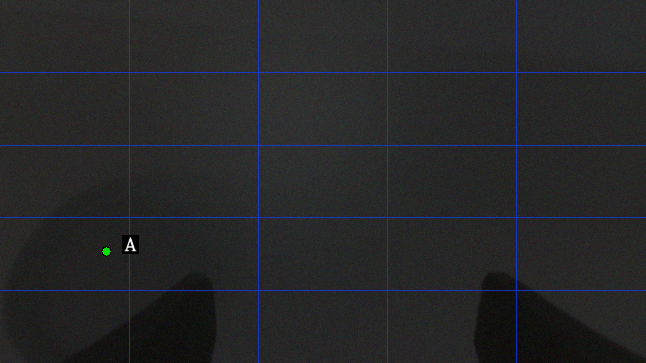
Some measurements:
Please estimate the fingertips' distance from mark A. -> I'd put it at 398 mm.
